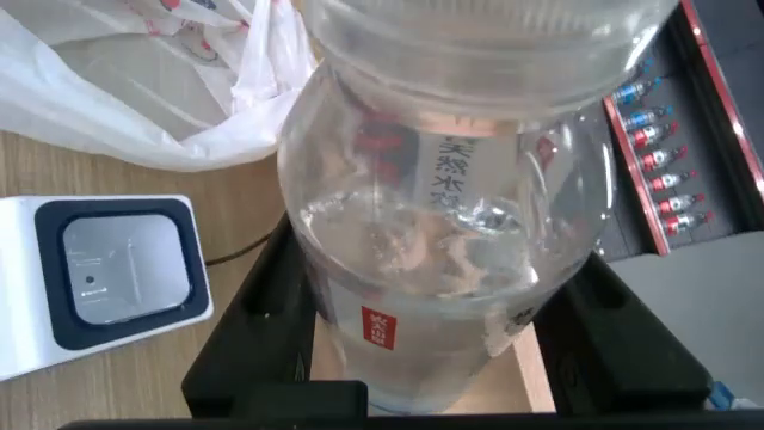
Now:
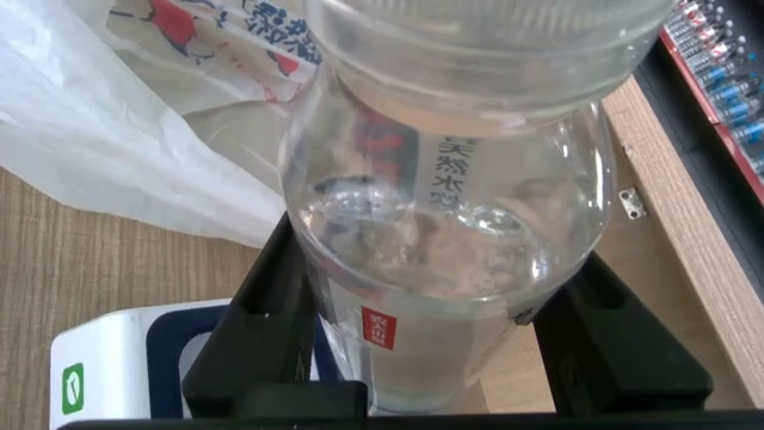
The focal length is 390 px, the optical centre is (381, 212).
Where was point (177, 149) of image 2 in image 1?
[50, 77]
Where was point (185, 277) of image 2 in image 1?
[70, 184]
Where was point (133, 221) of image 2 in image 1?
[16, 135]
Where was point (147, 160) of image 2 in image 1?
[23, 84]
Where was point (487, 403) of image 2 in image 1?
hidden
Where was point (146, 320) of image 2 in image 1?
[33, 204]
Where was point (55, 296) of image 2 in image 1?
out of view
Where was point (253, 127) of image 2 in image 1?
[134, 58]
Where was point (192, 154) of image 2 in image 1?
[64, 81]
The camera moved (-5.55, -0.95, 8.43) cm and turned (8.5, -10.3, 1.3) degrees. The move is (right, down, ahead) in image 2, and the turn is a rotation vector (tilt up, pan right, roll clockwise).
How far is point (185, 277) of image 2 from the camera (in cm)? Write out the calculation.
Same point in image 1: (70, 184)
Lens distortion: small
Corrected for the turn = (70, 184) rotated by (-8.5, 10.3, -1.3) degrees = (171, 248)
Shift in y = 248 − 277 = -29 px
Pixels from centre = 248 − 212 = 36 px
Depth = (focal length × move down − pixels from centre × move ahead) ÷ shift = (390 × (-0.95) − 36 × 8.43) ÷ (-29) = (-370.5 − 303.48) ÷ (-29) = -673.98 ÷ (-29) = 23.2 cm
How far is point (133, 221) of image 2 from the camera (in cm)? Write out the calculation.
Same point in image 1: (16, 135)
Lens distortion: small
Corrected for the turn = (16, 135) rotated by (-8.5, 10.3, -1.3) degrees = (133, 206)
Shift in y = 206 − 221 = -15 px
Pixels from centre = 206 − 212 = -6 px
Depth = (focal length × move down − pixels from centre × move ahead) ÷ shift = (390 × (-0.95) − (-6) × 8.43) ÷ (-15) = (-370.5 − (-50.58)) ÷ (-15) = -319.92 ÷ (-15) = 21.3 cm
